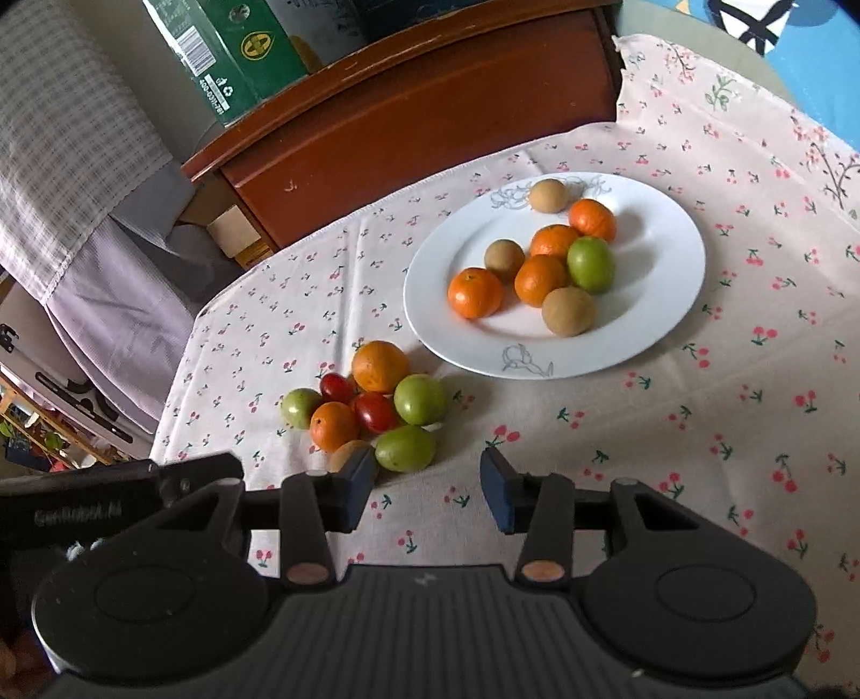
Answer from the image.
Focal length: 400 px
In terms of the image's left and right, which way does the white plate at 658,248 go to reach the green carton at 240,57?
left

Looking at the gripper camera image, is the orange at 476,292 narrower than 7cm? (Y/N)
Y

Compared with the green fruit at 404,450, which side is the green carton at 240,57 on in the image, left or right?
left

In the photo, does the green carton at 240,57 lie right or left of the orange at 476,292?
left

